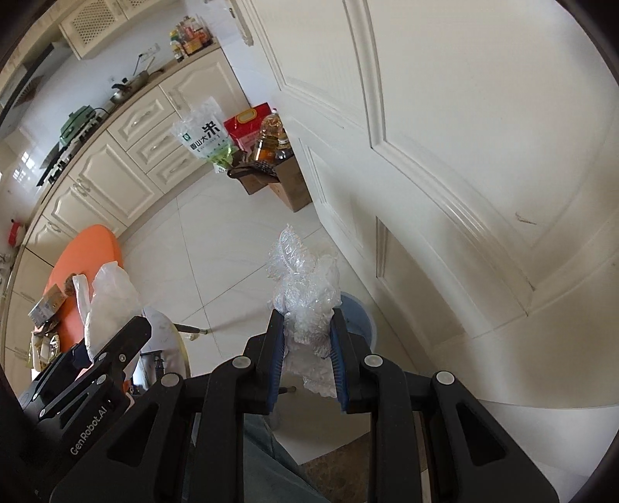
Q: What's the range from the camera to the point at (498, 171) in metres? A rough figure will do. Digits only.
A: 0.12
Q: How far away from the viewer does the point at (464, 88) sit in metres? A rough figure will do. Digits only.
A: 0.10
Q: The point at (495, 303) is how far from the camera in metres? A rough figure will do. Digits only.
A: 0.18
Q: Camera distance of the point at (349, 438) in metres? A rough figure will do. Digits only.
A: 0.64
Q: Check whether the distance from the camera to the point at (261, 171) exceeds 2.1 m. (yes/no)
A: No.
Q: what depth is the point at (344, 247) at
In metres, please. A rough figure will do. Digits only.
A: 0.83
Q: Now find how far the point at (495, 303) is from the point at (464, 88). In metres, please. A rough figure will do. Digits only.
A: 0.20
